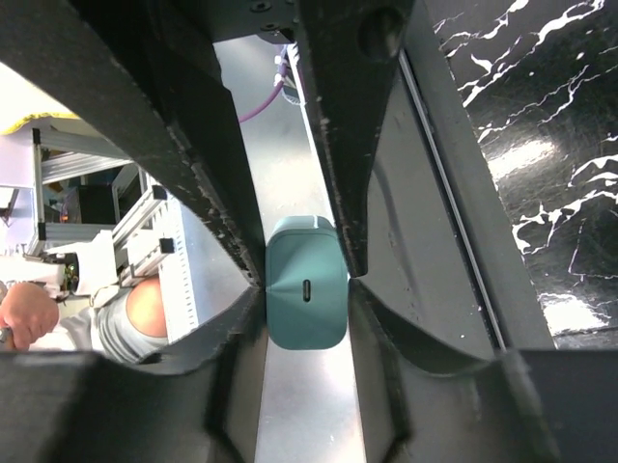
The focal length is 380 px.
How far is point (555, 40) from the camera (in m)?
0.266
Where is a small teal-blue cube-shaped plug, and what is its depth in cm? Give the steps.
Location: (305, 262)
Endpoints: (266, 283), (347, 283)
Size in pixels = 347 - 266 = 81 px
Physical size ≈ 2.7 cm
Distance = focal length × physical size / size in pixels = 380 × 2.7 / 81 = 12.7 cm
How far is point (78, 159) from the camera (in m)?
2.193
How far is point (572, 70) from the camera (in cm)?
25.9
